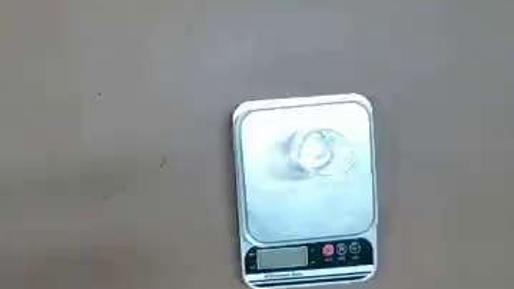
[request] Judging by the image, how wide do you think the white electronic scale at (304, 195) is? I need it in centimetres.
[reply] 14.7 cm.
[request] The measuring cup at (317, 150) from the white electronic scale at (304, 195), distance? I need it in centimetres.
[reply] 4.8 cm.
